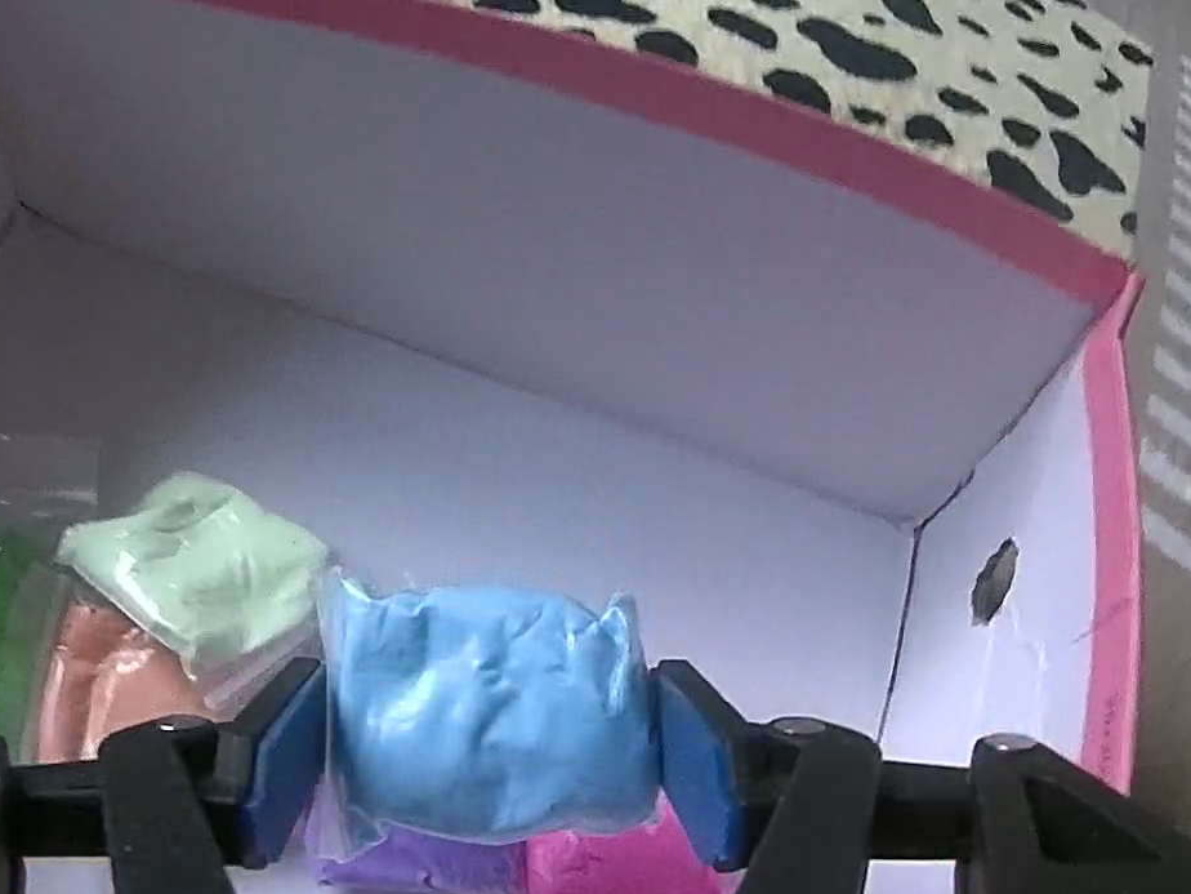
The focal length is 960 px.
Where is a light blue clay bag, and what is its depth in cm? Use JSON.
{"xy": [489, 707], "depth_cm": 12.2}
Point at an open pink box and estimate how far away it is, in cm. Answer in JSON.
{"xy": [1114, 533], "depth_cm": 12.2}
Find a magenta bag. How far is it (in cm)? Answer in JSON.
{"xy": [611, 888], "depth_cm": 17.0}
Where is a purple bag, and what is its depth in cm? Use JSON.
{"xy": [418, 864], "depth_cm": 17.1}
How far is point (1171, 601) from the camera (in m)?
0.23
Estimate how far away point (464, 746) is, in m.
0.12
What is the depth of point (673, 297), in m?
0.20
